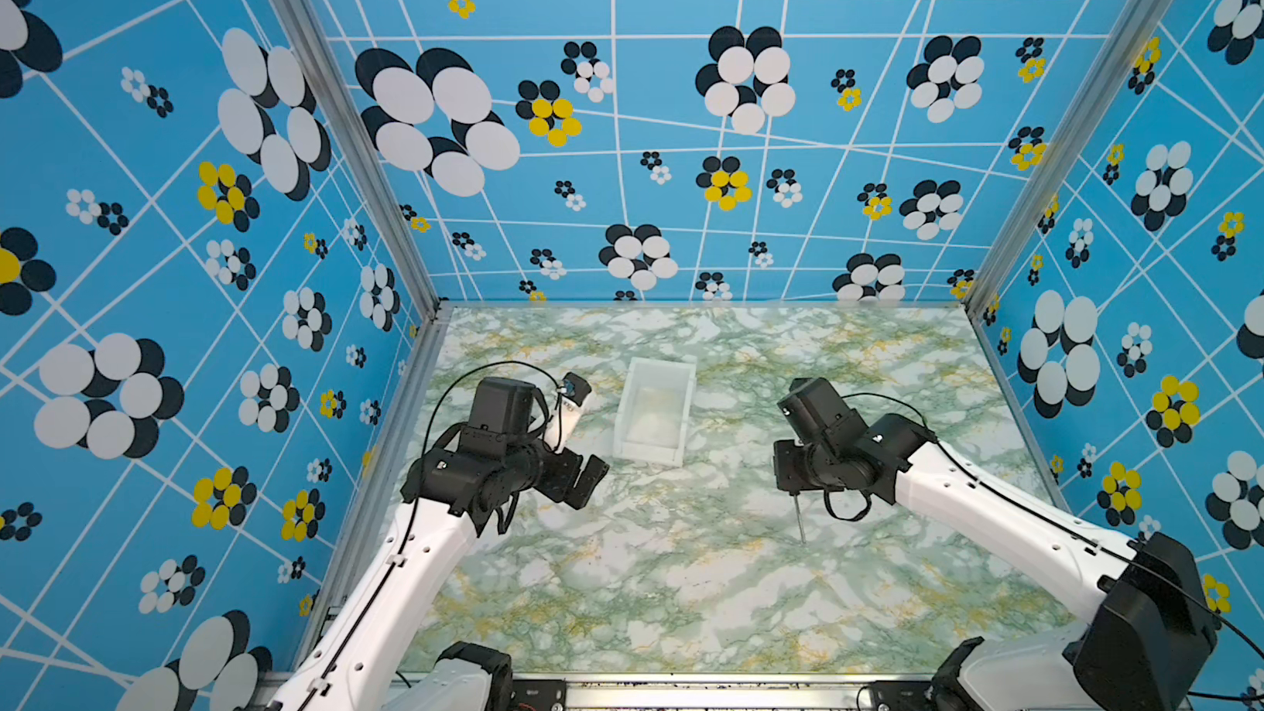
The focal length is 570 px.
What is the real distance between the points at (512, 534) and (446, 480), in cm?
42.4
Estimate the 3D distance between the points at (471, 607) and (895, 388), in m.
0.83
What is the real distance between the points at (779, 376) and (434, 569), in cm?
76.6
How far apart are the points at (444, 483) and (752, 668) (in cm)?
52.2
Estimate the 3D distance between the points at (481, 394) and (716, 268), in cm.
71.9
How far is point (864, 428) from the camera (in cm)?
63.7
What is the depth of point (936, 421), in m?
1.04
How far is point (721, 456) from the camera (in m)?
1.00
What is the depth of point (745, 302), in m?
1.28
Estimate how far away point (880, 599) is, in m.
0.84
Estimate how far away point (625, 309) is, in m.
1.22
